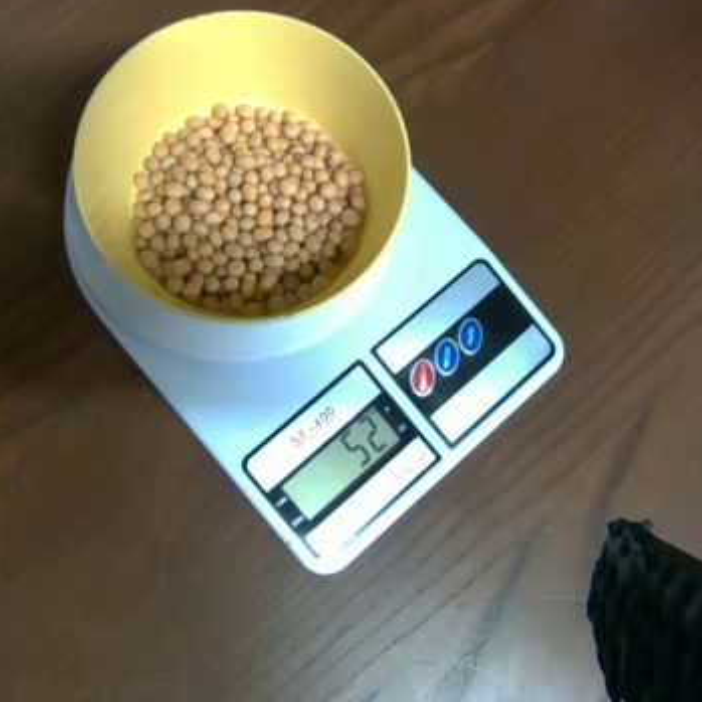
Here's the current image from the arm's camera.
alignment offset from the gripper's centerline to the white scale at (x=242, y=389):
left 19 millimeters, down 66 millimeters
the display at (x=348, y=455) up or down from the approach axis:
down
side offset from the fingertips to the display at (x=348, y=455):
right 25 millimeters
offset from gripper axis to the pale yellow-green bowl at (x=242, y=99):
left 20 millimeters, up 43 millimeters
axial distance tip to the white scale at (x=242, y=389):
166 millimeters
